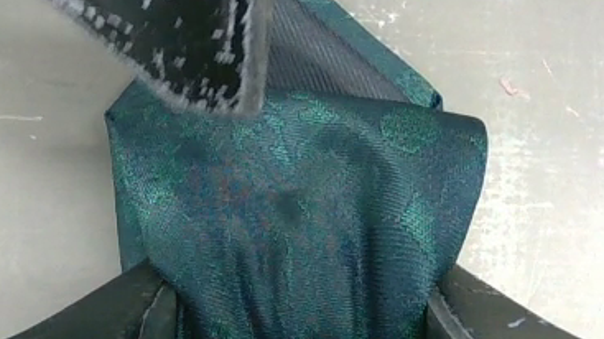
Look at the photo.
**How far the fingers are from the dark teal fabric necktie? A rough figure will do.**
Around 34 millimetres, I'd say.

